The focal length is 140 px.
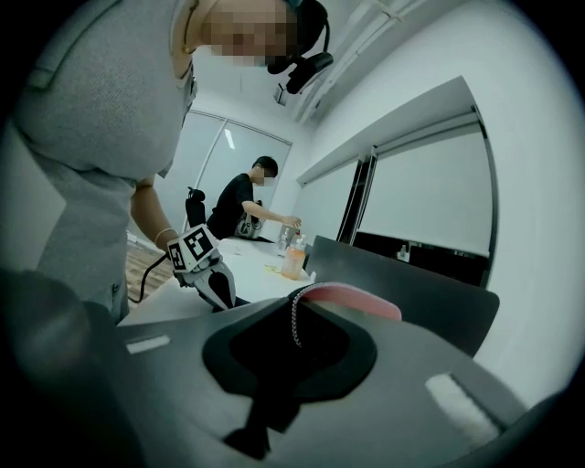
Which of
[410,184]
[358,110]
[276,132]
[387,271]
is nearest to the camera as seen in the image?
[387,271]

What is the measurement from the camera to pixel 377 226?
2.358 ft

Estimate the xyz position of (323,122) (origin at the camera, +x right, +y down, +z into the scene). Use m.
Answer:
(0.432, -1.672, 1.825)

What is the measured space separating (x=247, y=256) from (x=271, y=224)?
4.337 ft

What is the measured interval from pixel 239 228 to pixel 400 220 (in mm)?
1300

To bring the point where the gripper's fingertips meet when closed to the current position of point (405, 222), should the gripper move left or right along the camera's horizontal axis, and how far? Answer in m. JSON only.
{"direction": "right", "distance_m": 0.535}

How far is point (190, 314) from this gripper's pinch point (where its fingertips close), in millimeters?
298

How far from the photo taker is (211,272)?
269 millimetres

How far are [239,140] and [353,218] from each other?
206.9 cm

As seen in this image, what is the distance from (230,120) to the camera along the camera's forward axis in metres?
1.758

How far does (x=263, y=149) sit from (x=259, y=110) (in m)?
0.775

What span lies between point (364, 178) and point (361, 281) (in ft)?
2.665

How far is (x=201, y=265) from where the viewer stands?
0.804 feet

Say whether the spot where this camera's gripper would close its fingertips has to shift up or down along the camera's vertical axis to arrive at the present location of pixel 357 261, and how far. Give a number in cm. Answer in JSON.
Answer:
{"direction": "down", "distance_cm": 6.0}

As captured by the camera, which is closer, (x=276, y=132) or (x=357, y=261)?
(x=357, y=261)

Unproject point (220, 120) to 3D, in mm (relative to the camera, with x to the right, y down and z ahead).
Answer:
(-1215, -1780, 1729)

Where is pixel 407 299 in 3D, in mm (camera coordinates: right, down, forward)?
(266, 167, 255)

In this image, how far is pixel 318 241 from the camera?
777 mm

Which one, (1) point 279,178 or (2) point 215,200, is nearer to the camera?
(2) point 215,200

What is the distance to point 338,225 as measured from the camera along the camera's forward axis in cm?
100.9

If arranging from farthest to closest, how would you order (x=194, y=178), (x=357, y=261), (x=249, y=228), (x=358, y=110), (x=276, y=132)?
(x=276, y=132) → (x=194, y=178) → (x=249, y=228) → (x=358, y=110) → (x=357, y=261)

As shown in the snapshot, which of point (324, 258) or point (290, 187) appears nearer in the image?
point (324, 258)

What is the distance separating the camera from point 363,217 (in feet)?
2.789

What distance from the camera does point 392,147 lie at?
71.0 centimetres

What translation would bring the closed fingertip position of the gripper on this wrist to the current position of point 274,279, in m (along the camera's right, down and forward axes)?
(-0.090, 0.179, 0.511)

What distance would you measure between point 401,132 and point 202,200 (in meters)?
2.110

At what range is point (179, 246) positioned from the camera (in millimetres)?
204
